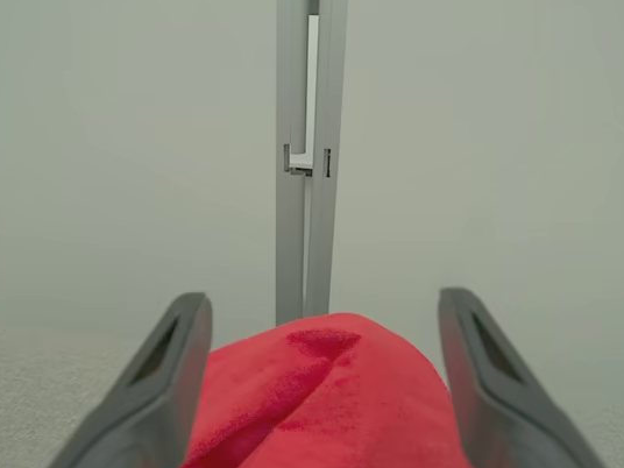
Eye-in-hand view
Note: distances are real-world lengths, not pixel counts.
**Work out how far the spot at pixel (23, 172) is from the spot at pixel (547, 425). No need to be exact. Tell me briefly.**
roughly 88 centimeters

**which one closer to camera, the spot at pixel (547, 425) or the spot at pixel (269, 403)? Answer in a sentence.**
That would be the spot at pixel (547, 425).

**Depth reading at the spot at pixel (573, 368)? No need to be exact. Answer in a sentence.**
That's 74 centimeters.

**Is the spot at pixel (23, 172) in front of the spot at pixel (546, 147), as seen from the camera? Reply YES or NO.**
NO

